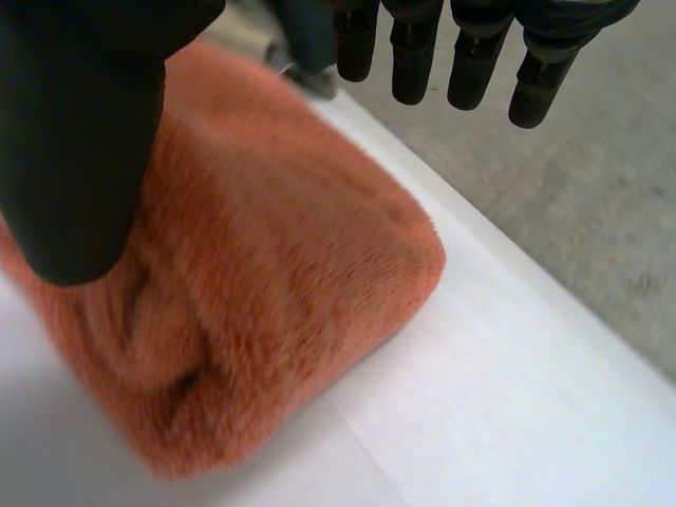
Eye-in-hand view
measured depth of pixel (512, 66): 608 mm.
